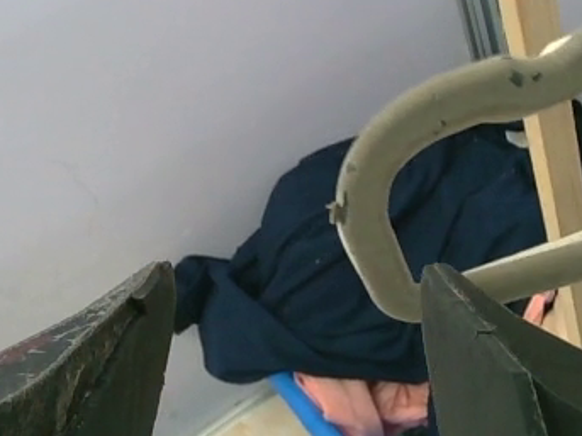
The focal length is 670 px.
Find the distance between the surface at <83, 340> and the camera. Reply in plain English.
From the viewpoint of this photo, the surface at <83, 340> is 9.9 cm away.
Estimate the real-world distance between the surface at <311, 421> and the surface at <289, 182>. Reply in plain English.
The distance of the surface at <311, 421> from the surface at <289, 182> is about 24.6 cm.
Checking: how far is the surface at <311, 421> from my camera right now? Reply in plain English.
In this image, the depth of the surface at <311, 421> is roughly 55.7 cm.
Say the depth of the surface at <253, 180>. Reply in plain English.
The surface at <253, 180> appears at a camera distance of 70.0 cm.
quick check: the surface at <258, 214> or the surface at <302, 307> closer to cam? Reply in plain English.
In the comparison between the surface at <258, 214> and the surface at <302, 307>, the closer to the camera is the surface at <302, 307>.
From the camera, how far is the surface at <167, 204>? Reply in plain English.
The surface at <167, 204> sits 66.9 cm from the camera.
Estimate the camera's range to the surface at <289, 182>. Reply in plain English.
The camera sees the surface at <289, 182> at a depth of 69.1 cm.
